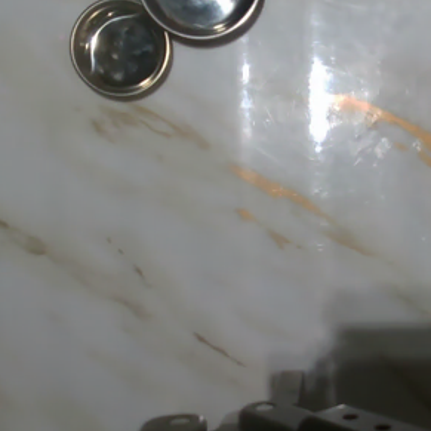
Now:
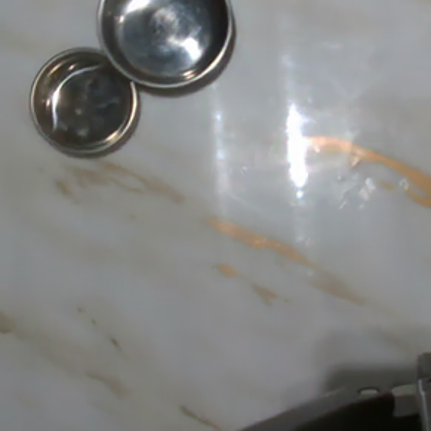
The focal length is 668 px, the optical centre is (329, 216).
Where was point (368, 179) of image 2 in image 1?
[383, 139]
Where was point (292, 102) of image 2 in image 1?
[316, 61]
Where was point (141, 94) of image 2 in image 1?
[174, 43]
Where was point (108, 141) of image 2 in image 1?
[141, 86]
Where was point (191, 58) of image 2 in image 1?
[223, 12]
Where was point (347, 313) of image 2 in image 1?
[354, 262]
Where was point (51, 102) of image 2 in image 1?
[89, 46]
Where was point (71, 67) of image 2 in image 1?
[110, 14]
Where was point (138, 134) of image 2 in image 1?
[169, 81]
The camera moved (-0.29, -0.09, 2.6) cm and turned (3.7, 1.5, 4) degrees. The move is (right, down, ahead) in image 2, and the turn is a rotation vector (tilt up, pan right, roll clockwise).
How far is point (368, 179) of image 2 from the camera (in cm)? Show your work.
Match in image 1: (383, 139)
Lens distortion: small
Without the rotation = (383, 139) rotated by (-3.7, -1.5, -4) degrees = (361, 180)
Parallax in x = 361 - 368 = -7 px, too small to triangulate
Estimated depth ≈ 40.3 cm
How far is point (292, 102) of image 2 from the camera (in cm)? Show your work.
Match in image 1: (316, 61)
Lens distortion: small
Without the rotation = (316, 61) rotated by (-3.7, -1.5, -4) degrees = (290, 108)
Parallax in y = 108 - 102 = 6 px, too small to triangulate
Estimated depth ≈ 40.4 cm
